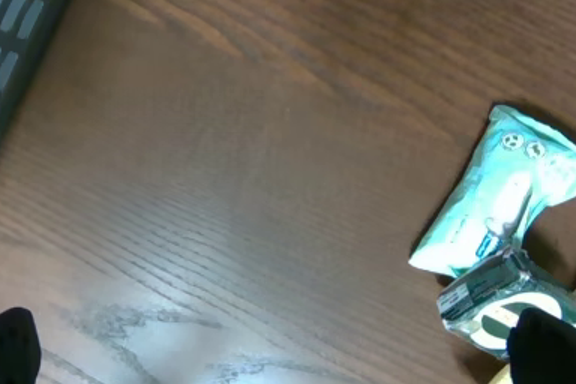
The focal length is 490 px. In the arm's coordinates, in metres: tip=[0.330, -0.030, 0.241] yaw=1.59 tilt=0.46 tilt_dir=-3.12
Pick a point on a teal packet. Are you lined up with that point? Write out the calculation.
Teal packet: pixel (530, 171)
Spot straight below the gripper: (267, 216)
Offset right in the picture ~ 0.169 m
Offset up in the picture ~ 0.033 m
Picture right, in the arm's axes = (cos(yaw), sin(yaw)) = (cos(1.59), sin(1.59)) = (-0.019, 1.000)
Picture up, in the arm's axes = (-sin(yaw), cos(yaw)) = (-1.000, -0.019)
Move = offset right * picture right + offset up * picture up = 0.169 * (-0.019, 1.000) + 0.033 * (-1.000, -0.019) = (-0.036, 0.168) m
Target = tip + move = (0.330, -0.030) + (-0.036, 0.168) = (0.294, 0.138) m
Distance to move = sqrt((-0.036)**2 + 0.168**2) = 0.172 m
Lined up (within 0.02 m)? 0.172 >= 0.02, so no
